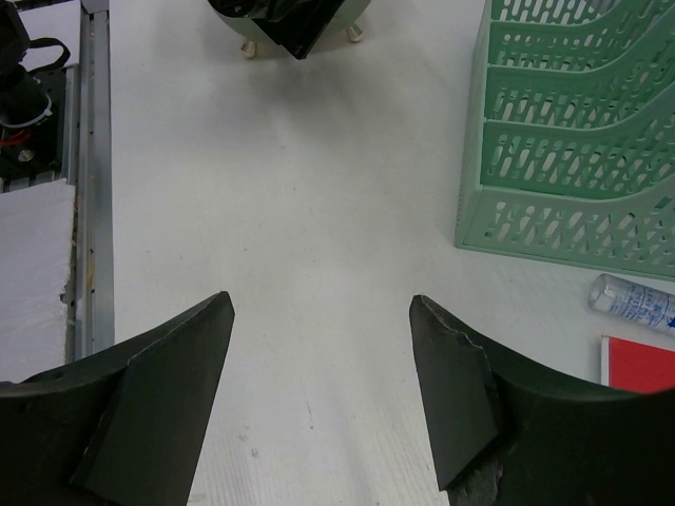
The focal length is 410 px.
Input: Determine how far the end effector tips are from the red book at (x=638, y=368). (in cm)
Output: 30.3
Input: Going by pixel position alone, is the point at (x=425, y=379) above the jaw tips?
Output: no
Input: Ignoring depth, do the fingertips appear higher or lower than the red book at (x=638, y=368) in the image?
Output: higher
